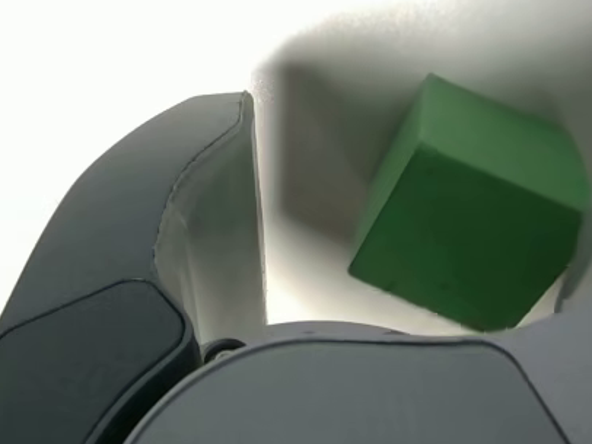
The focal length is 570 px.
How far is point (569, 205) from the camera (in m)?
0.112
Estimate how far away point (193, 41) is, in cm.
16.5
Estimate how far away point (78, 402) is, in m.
0.061
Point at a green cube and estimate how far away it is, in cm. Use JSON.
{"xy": [470, 208], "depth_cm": 11.7}
